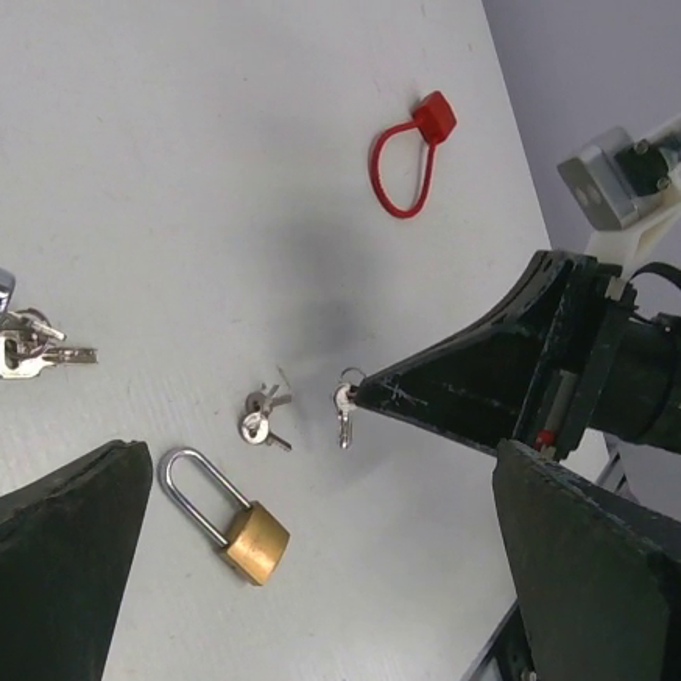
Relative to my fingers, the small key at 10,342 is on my left.
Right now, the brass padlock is 14.4 cm from the gripper tips.
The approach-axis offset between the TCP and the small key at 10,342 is 6.9 cm.
